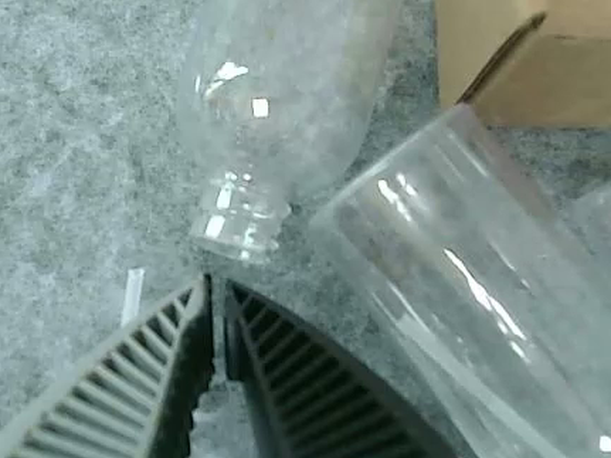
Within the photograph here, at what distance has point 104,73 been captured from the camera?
167 millimetres

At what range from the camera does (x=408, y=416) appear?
0.095m

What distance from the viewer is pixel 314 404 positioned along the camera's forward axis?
3.87 inches

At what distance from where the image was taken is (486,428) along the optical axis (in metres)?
0.145

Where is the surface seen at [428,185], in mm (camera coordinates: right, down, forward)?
(30, -11, 155)

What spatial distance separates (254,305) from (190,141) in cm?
5.1

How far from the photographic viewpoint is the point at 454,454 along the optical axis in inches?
3.45

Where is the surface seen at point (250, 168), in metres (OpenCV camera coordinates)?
(-0.013, -0.014, 0.145)

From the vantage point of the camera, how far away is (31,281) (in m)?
0.151

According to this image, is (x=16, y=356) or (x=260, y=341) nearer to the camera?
(x=260, y=341)

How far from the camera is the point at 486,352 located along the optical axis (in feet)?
0.485

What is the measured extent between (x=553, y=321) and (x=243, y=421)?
0.074m

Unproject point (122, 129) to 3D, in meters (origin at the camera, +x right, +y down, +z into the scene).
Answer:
(-0.047, -0.026, 0.163)

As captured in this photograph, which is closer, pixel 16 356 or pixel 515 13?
pixel 515 13

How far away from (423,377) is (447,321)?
0.047 ft

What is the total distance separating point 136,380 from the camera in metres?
0.101

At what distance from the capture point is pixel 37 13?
0.562 feet

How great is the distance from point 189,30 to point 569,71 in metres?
0.096

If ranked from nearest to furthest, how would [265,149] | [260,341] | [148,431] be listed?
[148,431], [260,341], [265,149]

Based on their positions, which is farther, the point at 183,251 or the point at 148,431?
the point at 183,251

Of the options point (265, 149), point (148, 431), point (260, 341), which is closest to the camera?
point (148, 431)

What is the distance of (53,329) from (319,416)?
0.081 m
